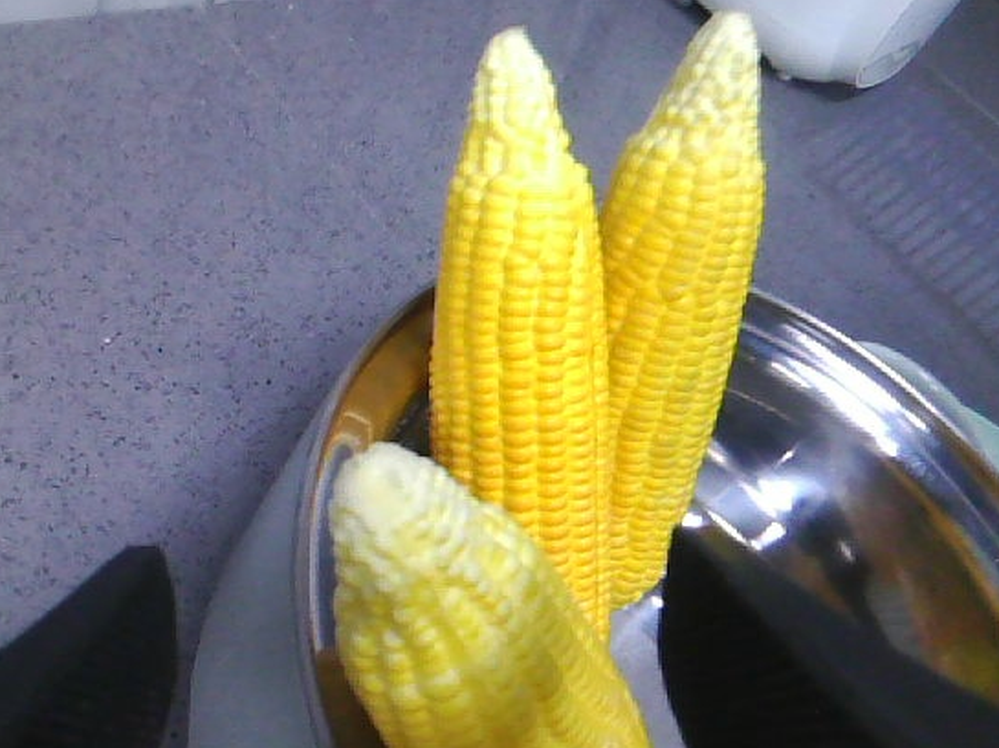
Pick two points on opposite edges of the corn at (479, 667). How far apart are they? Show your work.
Physical size ≈ 4.1 cm
Endpoints: (378, 727), (577, 610)
Size in the image = √((577 − 378)² + (727 − 610)²) = 231 px
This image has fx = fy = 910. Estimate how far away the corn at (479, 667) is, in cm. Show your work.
Distance = focal length × physical size / size in the image = 910 × 4.1 / 231 = 16.2 cm
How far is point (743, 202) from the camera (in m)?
0.235
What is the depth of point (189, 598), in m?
0.318
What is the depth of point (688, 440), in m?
0.264
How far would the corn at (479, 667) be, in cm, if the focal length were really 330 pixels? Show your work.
Distance = focal length × physical size / size in the image = 330 × 4.1 / 231 = 5.9 cm
